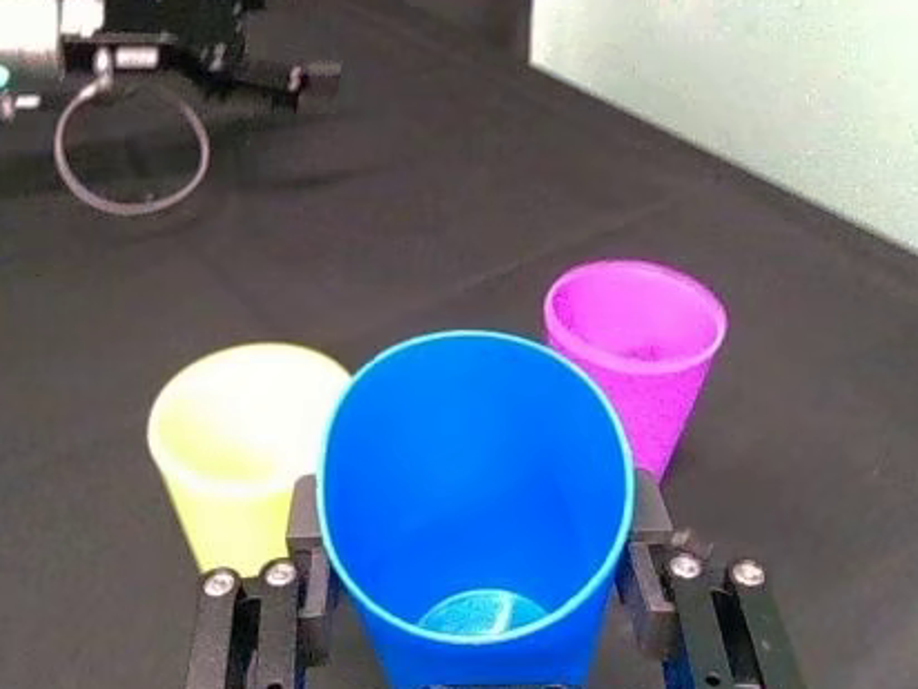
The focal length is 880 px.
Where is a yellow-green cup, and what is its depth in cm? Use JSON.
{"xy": [239, 422], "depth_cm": 29.3}
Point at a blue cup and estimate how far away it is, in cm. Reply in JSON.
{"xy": [477, 467], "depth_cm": 19.6}
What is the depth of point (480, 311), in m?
0.455
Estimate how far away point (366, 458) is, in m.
0.182
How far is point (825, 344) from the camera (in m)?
0.437
